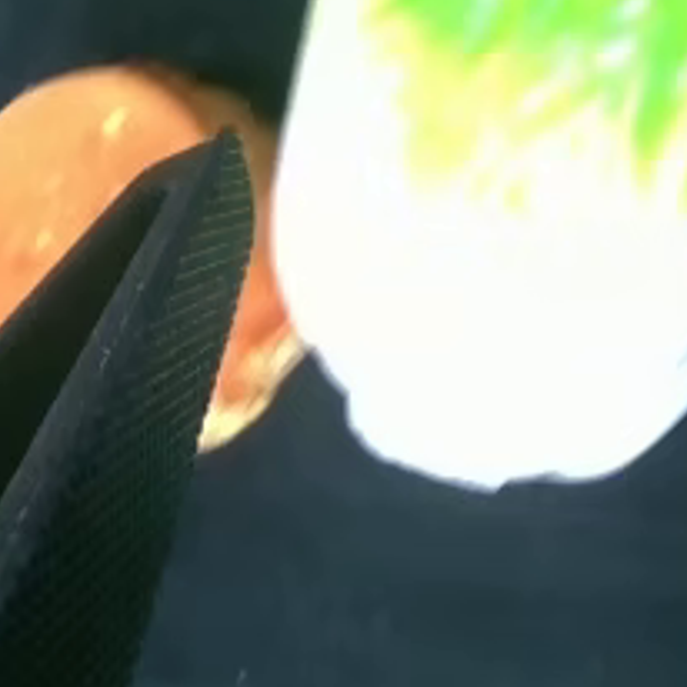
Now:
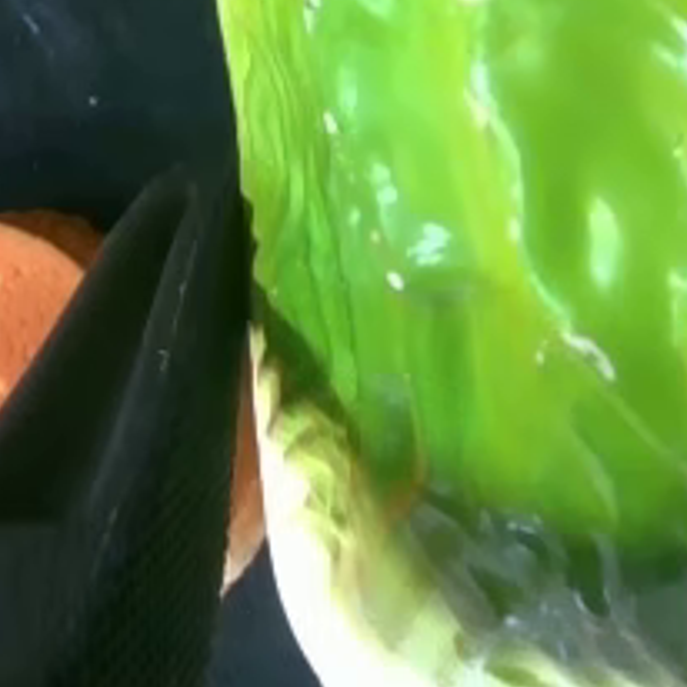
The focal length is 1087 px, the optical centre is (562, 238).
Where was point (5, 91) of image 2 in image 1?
out of view
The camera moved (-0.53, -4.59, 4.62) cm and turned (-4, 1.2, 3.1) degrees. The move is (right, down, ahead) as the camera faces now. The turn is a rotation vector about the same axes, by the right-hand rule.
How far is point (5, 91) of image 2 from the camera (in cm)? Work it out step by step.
Match in image 1: out of view, so can't triangulate
Depth ~ 16.0 cm
